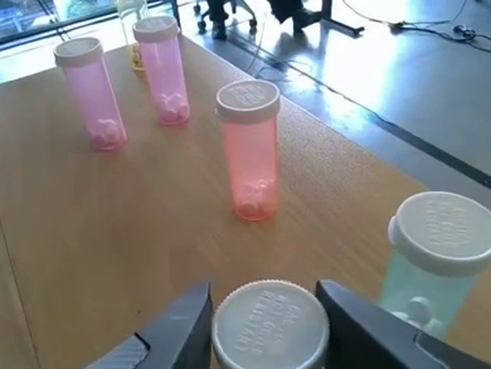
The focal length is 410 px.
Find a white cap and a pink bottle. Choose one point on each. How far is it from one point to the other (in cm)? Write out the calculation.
White cap: at (271, 321), depth ≈ 9.0 cm
Pink bottle: at (78, 54), depth ≈ 21.5 cm
Gap in the image plane ≈ 14.4 cm
Depth gap = 21.5 − 9.0 = 12.5 cm
Distance = √(gap in the image plane² + depth gap²) = √(14.4² + 12.5²) = 19.1 cm
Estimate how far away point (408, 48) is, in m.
2.503
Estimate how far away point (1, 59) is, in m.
2.863
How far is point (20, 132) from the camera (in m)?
0.282
